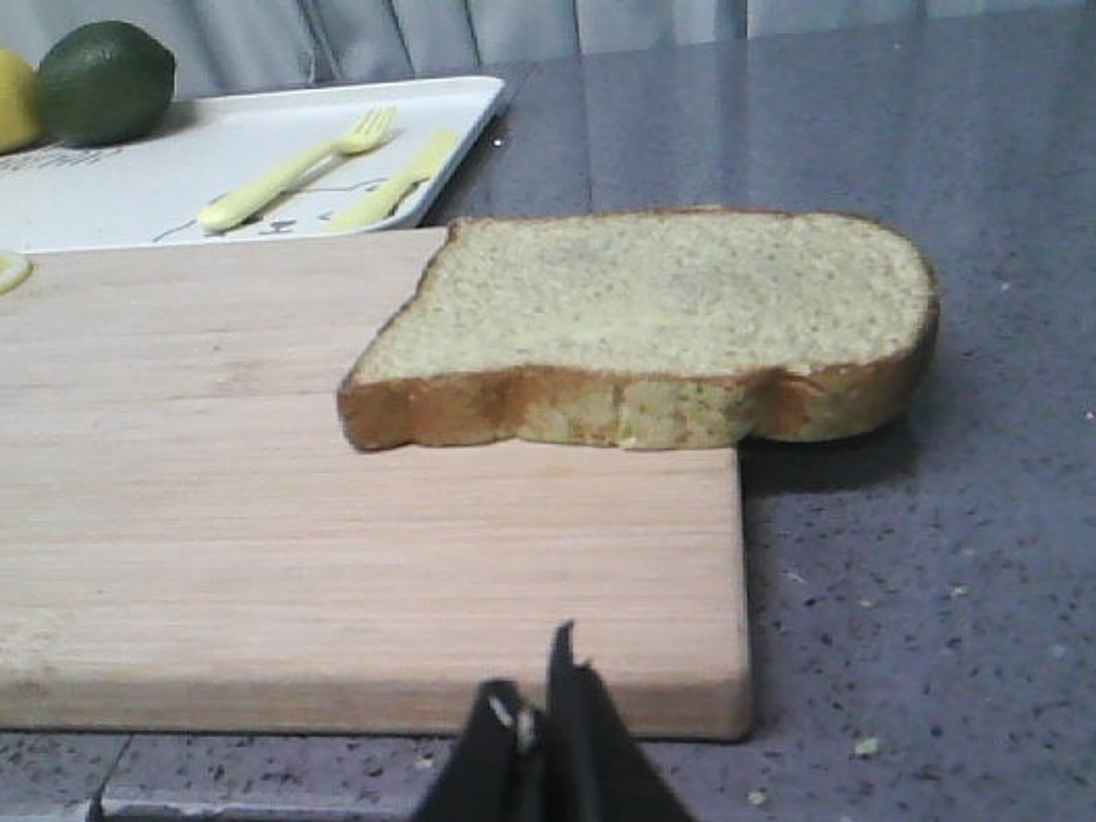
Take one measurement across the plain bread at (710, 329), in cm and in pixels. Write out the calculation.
Physical size ≈ 14.0 cm
Edges: (378, 332), (934, 328)
Size in the image = √((934 − 378)² + (332 − 328)²) = 556 px
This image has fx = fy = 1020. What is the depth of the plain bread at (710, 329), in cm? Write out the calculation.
Depth = focal length × physical size ÷ size in the image = 1020 × 14.0 ÷ 556 = 25.7 cm
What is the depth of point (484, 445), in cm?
25.4
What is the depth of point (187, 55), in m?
0.76
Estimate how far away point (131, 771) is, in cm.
19.6
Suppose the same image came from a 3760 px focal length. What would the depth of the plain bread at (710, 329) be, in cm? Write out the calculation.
Depth = focal length × physical size ÷ size in the image = 3760 × 14.0 ÷ 556 = 94.7 cm
